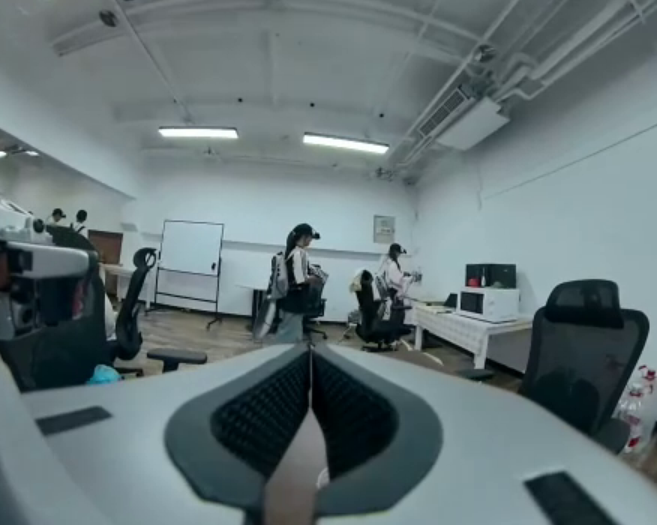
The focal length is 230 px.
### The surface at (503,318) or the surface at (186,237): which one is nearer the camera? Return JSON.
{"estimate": "surface at (503,318)"}

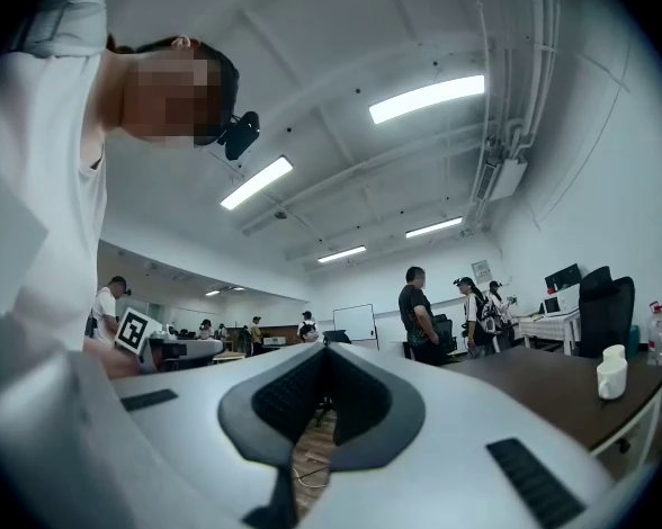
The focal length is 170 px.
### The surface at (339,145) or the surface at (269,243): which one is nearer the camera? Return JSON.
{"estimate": "surface at (339,145)"}

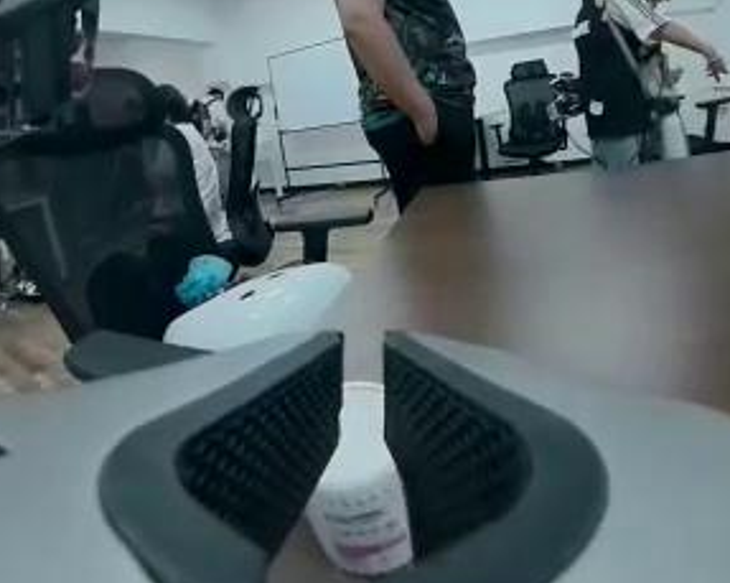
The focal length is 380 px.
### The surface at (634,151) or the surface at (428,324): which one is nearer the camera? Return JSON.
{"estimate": "surface at (428,324)"}

